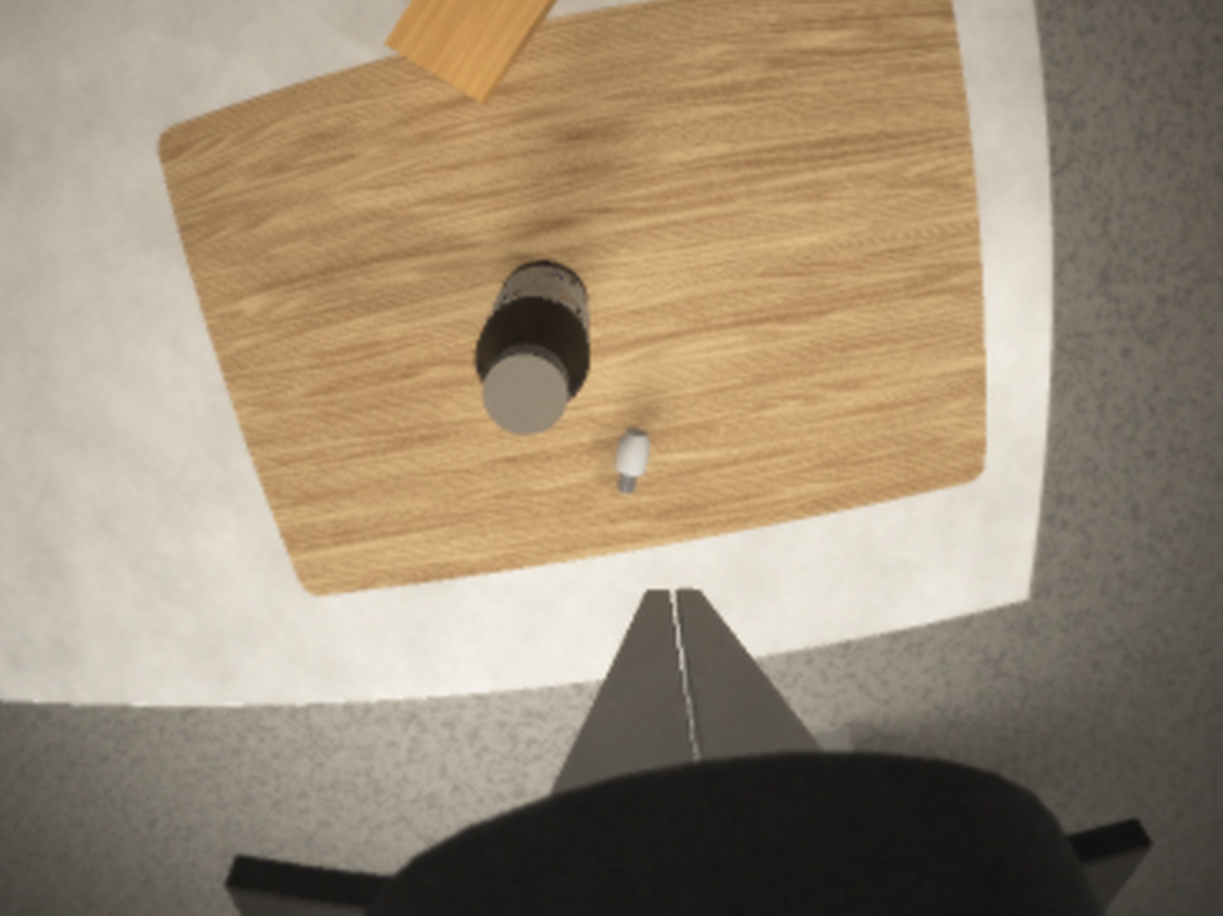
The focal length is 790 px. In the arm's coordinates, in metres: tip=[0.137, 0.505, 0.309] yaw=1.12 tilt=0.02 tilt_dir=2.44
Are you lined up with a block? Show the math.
Block: pixel (478, 11)
Spot straight below the gripper: (618, 290)
Error right in the picture ≈ -0.065 m
Error up in the picture ≈ 0.136 m
Picture right, in the arm's axes = (cos(yaw), sin(yaw)) = (cos(1.12), sin(1.12)) = (0.436, 0.900)
Picture up, in the arm's axes = (-sin(yaw), cos(yaw)) = (-0.900, 0.436)
Move = error right · picture right + error up · picture up = -0.065 · (0.436, 0.900) + 0.136 · (-0.900, 0.436) = (-0.151, 0.001) m
Goal = tip + move = (0.137, 0.505) + (-0.151, 0.001) = (-0.014, 0.506) m
Length of the move = √((-0.151)² + 0.001²) = 0.151 m
Lined up (within 0.02 m)? 0.151 ≥ 0.02, so no
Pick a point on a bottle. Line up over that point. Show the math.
Bottle: pixel (528, 341)
Spot straight below the gripper: (618, 290)
Error right in the picture ≈ -0.038 m
Error up in the picture ≈ 0.007 m, after correcting for the viewing angle (in raw pixels, the point is below the landing spot)
Picture right, in the arm's axes = (cos(yaw), sin(yaw)) = (cos(1.12), sin(1.12)) = (0.436, 0.900)
Picture up, in the arm's axes = (-sin(yaw), cos(yaw)) = (-0.900, 0.436)
Move = error right · picture right + error up · picture up = -0.038 · (0.436, 0.900) + 0.007 · (-0.900, 0.436) = (-0.023, -0.031) m
Goal = tip + move = (0.137, 0.505) + (-0.023, -0.031) = (0.114, 0.474) m
Length of the move = √((-0.023)² + (-0.031)²) = 0.039 m
Already lined up (within 0.02 m)? 0.039 ≥ 0.02, so no
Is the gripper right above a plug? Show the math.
Plug: pixel (631, 458)
Spot straight below the gripper: (618, 290)
Error right in the picture ≈ 0.008 m
Error up in the picture ≈ -0.085 m
Picture right, in the arm's axes = (cos(yaw), sin(yaw)) = (cos(1.12), sin(1.12)) = (0.436, 0.900)
Picture up, in the arm's axes = (-sin(yaw), cos(yaw)) = (-0.900, 0.436)
Move = error right · picture right + error up · picture up = 0.008 · (0.436, 0.900) + (-0.085) · (-0.900, 0.436) = (0.080, -0.030) m
Goal = tip + move = (0.137, 0.505) + (0.080, -0.030) = (0.217, 0.475) m
Length of the move = √(0.080² + (-0.030)²) = 0.085 m
Lined up (within 0.02 m)? 0.085 ≥ 0.02, so no
